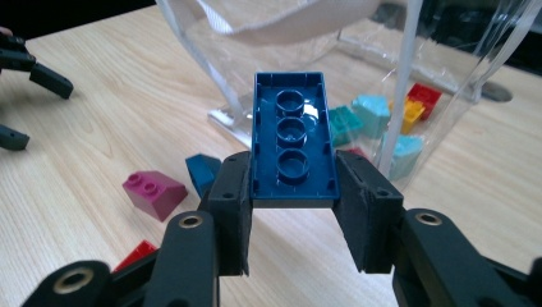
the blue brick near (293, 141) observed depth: 3.9 inches
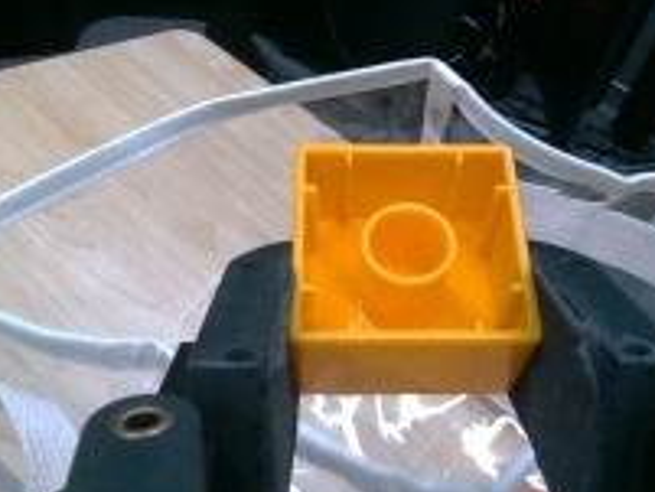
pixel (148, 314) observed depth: 16.6 inches
